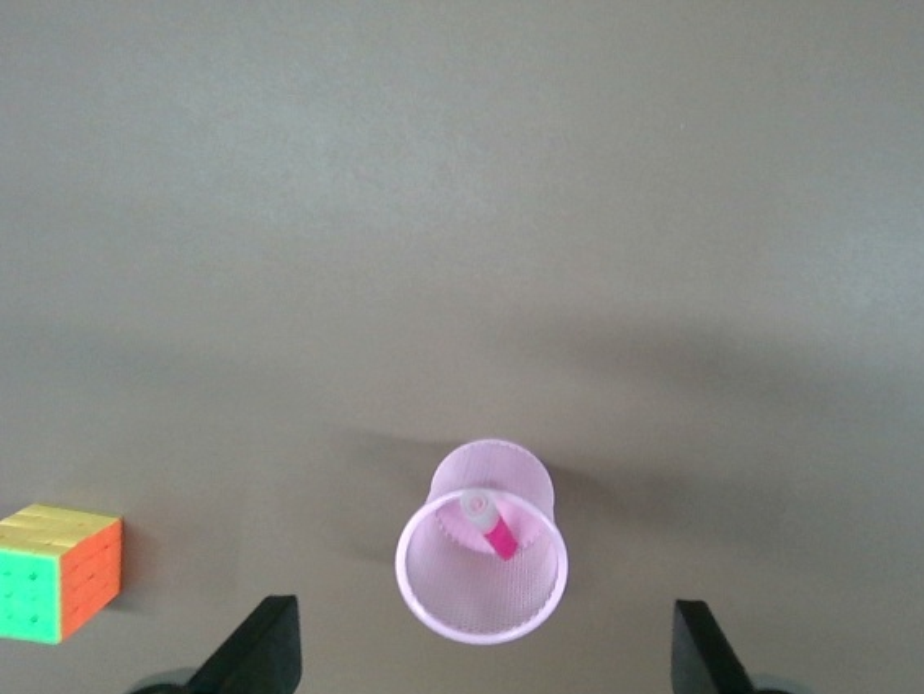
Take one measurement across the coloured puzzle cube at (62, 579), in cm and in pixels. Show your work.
True span ≈ 8.6 cm
Edge pixels: (62, 508), (62, 640)
Span in the image = 640 - 508 = 132 px
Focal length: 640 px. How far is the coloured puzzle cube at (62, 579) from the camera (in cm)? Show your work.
Depth = focal length × true span / span in the image = 640 × 8.6 / 132 = 41.7 cm
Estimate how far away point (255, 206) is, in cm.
38.3
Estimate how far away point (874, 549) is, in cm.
43.1
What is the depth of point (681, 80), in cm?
36.4
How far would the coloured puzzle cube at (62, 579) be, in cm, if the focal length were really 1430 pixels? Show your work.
Depth = focal length × true span / span in the image = 1430 × 8.6 / 132 = 93.2 cm
